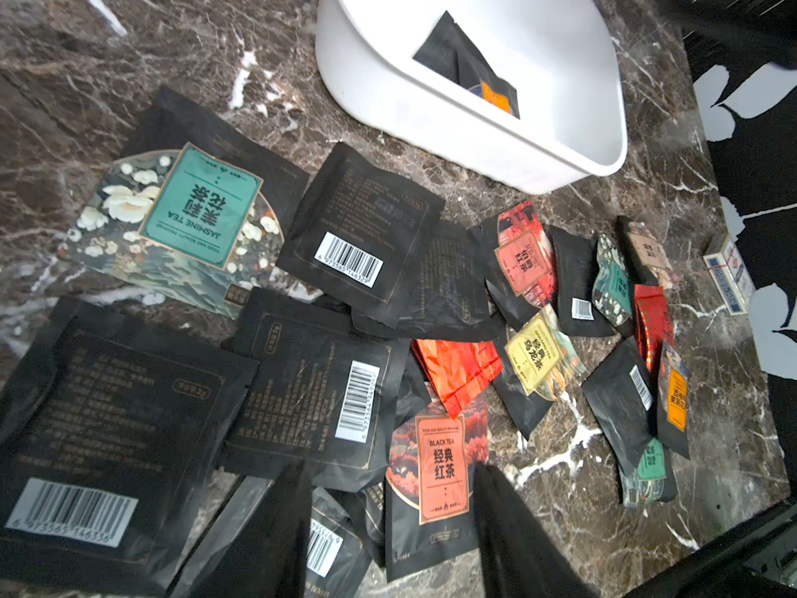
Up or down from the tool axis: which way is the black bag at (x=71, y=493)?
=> Down.
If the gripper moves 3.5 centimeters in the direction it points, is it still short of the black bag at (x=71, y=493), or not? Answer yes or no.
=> No.
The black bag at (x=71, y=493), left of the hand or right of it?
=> left
